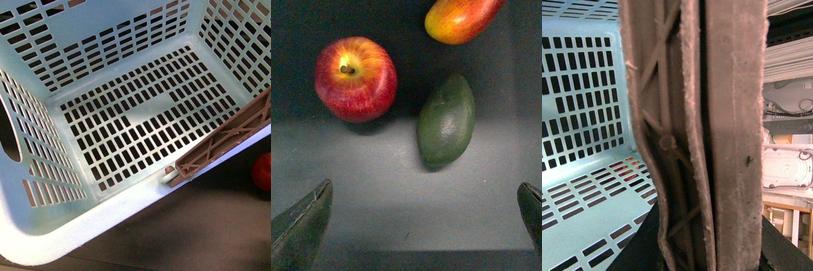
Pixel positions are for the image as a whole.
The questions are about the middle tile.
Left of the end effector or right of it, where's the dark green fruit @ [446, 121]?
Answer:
Right.
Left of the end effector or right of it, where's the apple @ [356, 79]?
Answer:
Left.
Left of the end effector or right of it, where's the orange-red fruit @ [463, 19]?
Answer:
Right.
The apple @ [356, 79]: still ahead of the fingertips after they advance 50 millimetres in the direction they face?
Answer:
Yes.
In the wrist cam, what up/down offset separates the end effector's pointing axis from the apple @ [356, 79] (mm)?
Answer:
17 millimetres up.
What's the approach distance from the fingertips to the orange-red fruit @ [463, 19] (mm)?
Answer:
175 millimetres.
